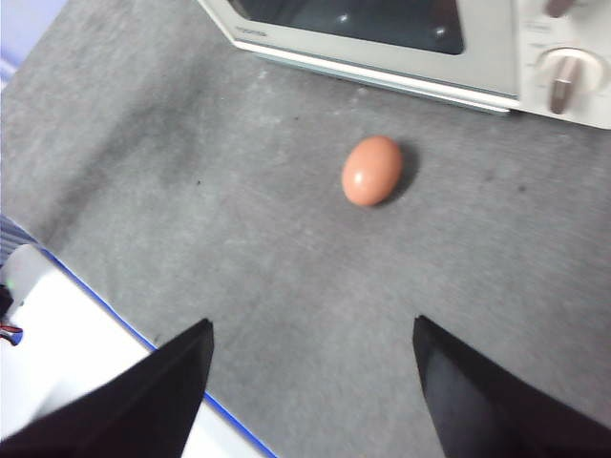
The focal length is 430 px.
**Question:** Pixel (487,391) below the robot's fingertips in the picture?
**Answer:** yes

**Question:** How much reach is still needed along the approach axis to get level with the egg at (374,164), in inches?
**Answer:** 8.7

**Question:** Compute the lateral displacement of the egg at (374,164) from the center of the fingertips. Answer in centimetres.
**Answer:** 4.7 right

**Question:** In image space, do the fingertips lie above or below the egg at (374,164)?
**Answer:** below

